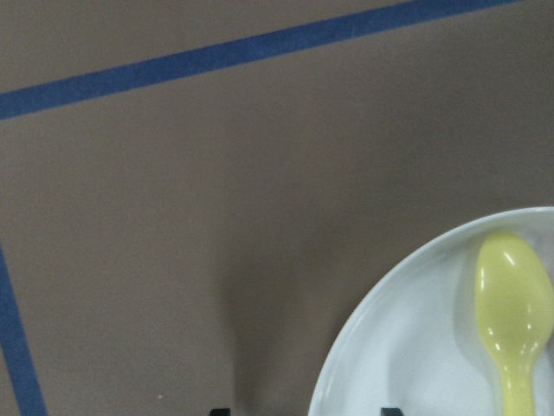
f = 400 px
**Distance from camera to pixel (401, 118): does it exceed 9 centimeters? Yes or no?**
yes

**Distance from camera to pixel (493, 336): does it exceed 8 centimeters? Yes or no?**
yes

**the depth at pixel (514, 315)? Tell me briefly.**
Looking through the camera, pixel (514, 315) is about 16.2 centimeters away.

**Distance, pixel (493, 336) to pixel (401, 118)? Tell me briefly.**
The 3D distance between pixel (493, 336) and pixel (401, 118) comes to 9.8 centimeters.

